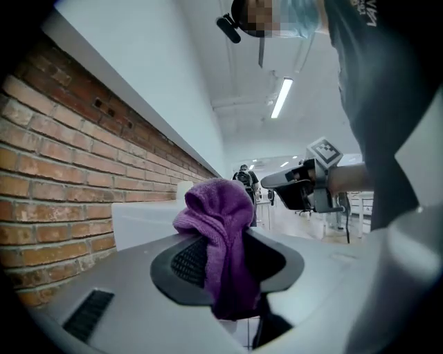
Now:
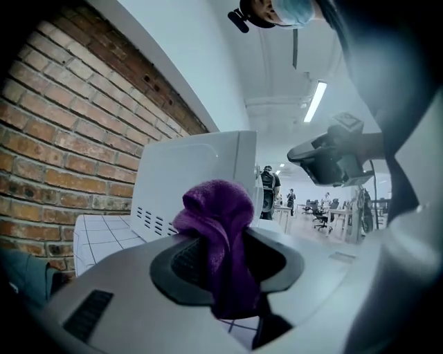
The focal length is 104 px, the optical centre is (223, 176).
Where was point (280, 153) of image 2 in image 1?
[251, 150]
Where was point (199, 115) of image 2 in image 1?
[164, 132]
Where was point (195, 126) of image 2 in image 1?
[162, 145]
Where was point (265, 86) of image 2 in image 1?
[231, 87]
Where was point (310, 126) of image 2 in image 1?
[277, 122]
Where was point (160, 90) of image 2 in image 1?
[116, 113]
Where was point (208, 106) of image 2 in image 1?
[173, 123]
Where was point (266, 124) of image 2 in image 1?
[234, 124]
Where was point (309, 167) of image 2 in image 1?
moved
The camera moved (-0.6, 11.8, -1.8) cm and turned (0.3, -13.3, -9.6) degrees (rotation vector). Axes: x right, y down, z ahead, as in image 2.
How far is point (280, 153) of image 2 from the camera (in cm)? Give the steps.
Match in image 1: (251, 150)
Lens distortion: too large to triangulate
Estimated depth ≈ 380.7 cm
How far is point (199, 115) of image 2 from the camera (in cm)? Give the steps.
Match in image 1: (164, 132)
Lens distortion: too large to triangulate
Estimated depth ≈ 68.5 cm
